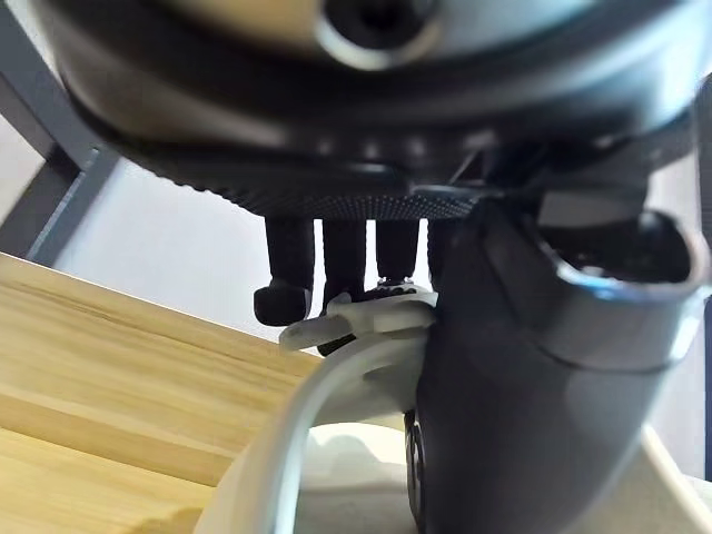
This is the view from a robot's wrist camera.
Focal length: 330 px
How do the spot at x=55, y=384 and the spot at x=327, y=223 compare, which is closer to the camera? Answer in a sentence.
The spot at x=327, y=223 sits closer.
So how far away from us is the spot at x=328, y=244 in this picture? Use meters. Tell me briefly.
About 0.113 m.
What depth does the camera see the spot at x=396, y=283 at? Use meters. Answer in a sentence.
That's 0.121 m.
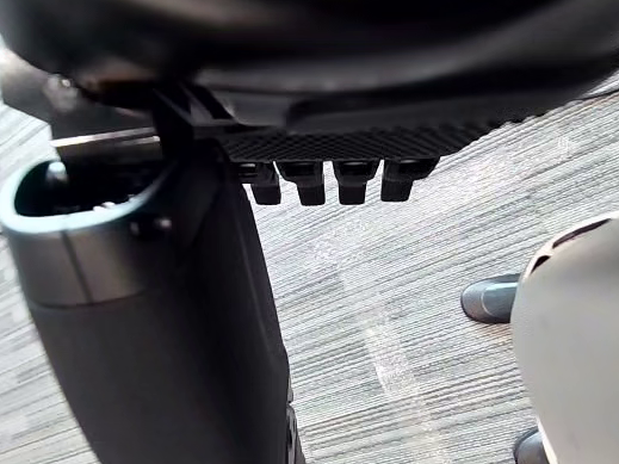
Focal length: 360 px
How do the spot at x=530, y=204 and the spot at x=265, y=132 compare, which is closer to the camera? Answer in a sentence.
The spot at x=265, y=132 sits closer.
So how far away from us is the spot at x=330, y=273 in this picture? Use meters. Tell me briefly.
About 0.601 m.
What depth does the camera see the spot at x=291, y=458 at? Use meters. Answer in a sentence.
That's 0.085 m.
